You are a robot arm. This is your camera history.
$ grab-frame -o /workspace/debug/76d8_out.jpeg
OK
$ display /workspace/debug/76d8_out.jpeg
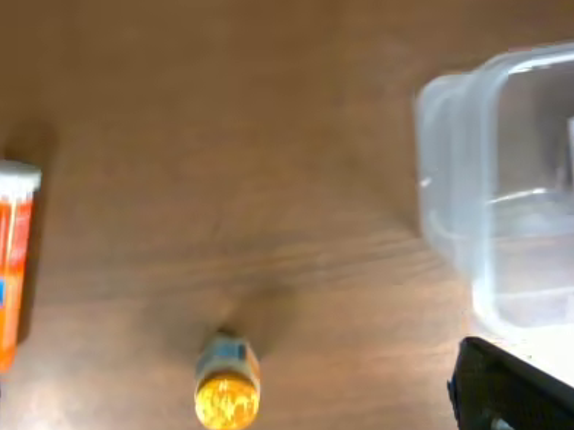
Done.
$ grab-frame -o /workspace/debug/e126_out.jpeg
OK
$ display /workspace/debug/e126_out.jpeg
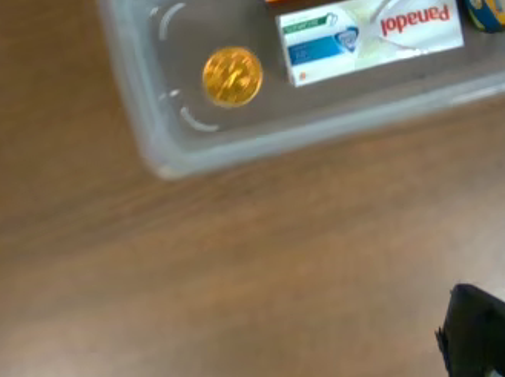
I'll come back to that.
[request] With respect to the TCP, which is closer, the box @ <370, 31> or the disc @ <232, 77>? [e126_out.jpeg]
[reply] the disc
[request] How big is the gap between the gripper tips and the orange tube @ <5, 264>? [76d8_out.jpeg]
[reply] about 250 mm
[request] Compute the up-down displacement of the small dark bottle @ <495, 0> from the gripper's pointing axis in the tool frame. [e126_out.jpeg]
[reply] up: 12 mm
